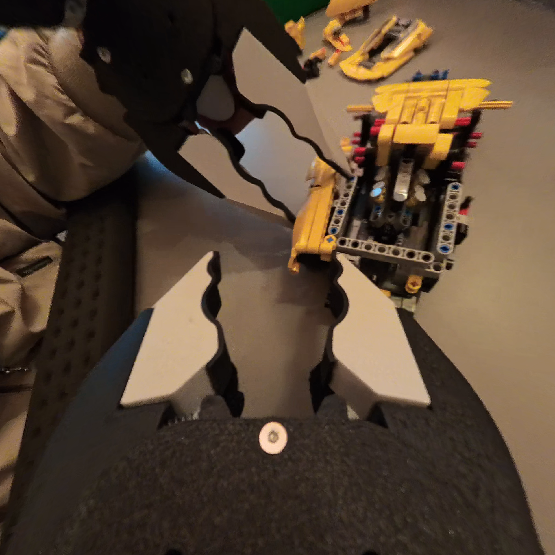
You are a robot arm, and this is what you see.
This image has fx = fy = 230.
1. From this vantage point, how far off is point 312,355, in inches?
6.9
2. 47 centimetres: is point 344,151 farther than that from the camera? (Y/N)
N
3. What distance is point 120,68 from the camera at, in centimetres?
12.6
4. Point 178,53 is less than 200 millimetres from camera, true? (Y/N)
Y
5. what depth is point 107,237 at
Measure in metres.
0.261
